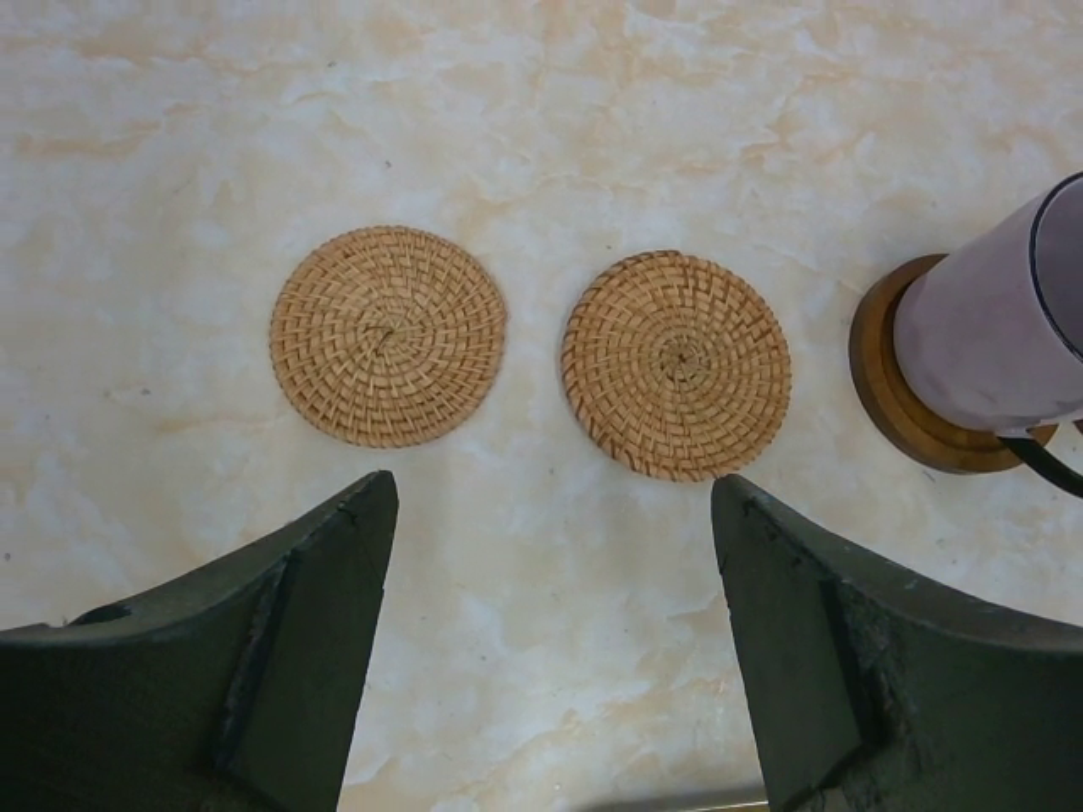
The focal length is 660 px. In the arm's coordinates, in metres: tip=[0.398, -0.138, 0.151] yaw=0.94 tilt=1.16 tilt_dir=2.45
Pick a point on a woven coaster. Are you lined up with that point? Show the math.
Woven coaster: at (674, 356)
Spot straight below the gripper: (511, 542)
Gap right in the picture ≈ 0.071 m
Gap up in the picture ≈ 0.083 m
Picture right, in the arm's axes = (cos(yaw), sin(yaw)) = (cos(0.94), sin(0.94)) = (0.590, 0.808)
Picture up, in the arm's axes = (-sin(yaw), cos(yaw)) = (-0.808, 0.590)
Move = gap right × picture right + gap up × picture up = 0.071 × (0.590, 0.808) + 0.083 × (-0.808, 0.590) = (-0.025, 0.106) m
New position = tip + move = (0.398, -0.138) + (-0.025, 0.106) = (0.373, -0.032) m
Distance to move = √((-0.025)² + 0.106²) = 0.109 m
Lined up (within 0.02 m)? 0.109 ≥ 0.02, so no
